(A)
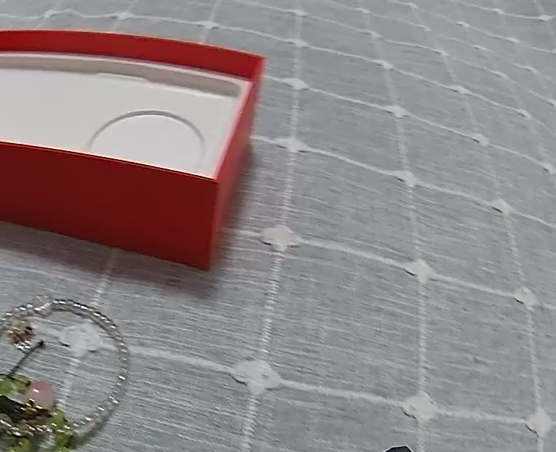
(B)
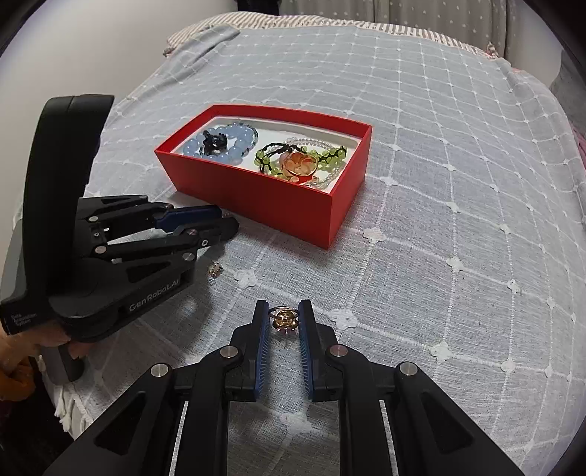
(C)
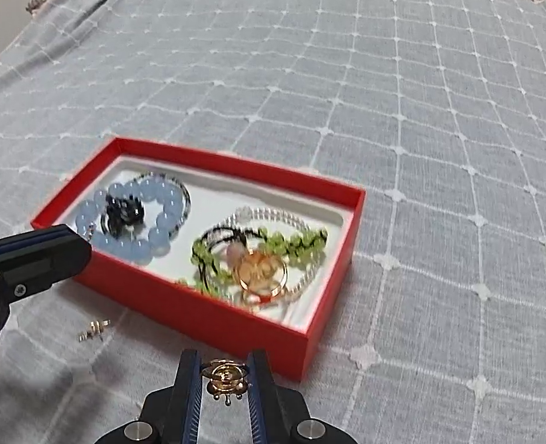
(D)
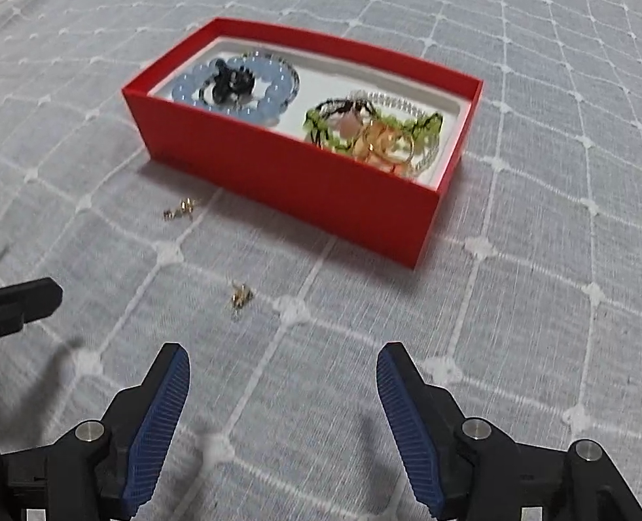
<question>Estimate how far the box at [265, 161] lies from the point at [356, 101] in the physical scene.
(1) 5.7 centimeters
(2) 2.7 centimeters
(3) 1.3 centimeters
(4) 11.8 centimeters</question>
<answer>1</answer>
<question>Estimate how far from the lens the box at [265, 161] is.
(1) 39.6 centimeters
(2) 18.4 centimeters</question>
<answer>2</answer>
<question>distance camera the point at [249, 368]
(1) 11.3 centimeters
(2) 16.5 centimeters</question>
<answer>2</answer>
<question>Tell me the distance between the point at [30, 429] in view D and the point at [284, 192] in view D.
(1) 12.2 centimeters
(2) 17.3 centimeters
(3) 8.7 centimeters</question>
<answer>2</answer>
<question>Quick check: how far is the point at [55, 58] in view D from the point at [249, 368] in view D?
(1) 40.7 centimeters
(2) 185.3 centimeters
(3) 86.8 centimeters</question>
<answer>1</answer>
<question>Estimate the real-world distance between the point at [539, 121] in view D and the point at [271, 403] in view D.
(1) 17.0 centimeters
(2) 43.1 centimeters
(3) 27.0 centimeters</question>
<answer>3</answer>
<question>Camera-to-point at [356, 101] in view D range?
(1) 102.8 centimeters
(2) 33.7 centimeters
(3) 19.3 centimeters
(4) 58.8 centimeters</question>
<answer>3</answer>
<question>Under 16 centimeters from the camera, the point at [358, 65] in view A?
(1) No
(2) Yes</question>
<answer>1</answer>
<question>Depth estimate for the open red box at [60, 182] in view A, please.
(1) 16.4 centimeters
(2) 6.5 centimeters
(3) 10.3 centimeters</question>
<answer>1</answer>
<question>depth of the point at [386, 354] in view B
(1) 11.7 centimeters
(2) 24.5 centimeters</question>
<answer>1</answer>
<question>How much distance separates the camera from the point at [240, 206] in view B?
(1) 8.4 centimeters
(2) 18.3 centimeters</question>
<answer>2</answer>
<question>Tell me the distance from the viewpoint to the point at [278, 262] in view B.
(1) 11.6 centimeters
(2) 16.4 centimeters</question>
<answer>2</answer>
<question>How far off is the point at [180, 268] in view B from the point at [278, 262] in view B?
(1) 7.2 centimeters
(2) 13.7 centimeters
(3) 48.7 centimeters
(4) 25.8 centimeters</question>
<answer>1</answer>
